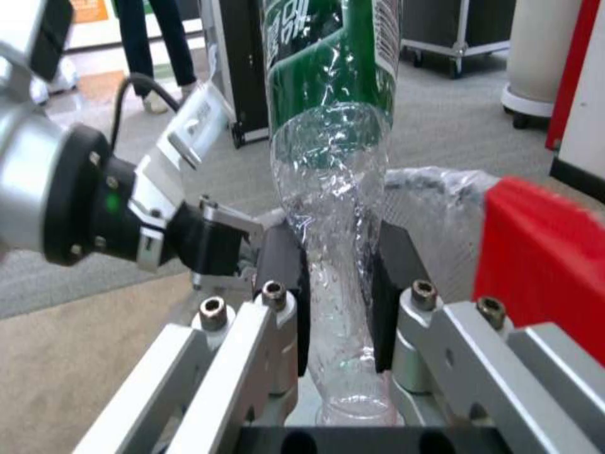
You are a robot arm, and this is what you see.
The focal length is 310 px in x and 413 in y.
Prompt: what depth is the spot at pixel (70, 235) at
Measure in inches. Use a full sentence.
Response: From the viewpoint of this photo, the spot at pixel (70, 235) is 6.9 in away.

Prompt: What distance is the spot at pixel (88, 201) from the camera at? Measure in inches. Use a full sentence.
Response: The spot at pixel (88, 201) sits 7.1 in from the camera.

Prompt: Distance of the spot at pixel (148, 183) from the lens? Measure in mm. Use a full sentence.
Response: Relative to the camera, the spot at pixel (148, 183) sits at a depth of 180 mm.

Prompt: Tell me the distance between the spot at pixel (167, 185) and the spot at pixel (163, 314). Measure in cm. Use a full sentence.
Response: Measured in 3D, the distance from the spot at pixel (167, 185) to the spot at pixel (163, 314) is 62.9 cm.

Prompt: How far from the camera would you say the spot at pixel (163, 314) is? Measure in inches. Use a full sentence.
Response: The camera sees the spot at pixel (163, 314) at a depth of 28.7 in.

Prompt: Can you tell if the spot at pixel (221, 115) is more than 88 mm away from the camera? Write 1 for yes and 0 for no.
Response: 1

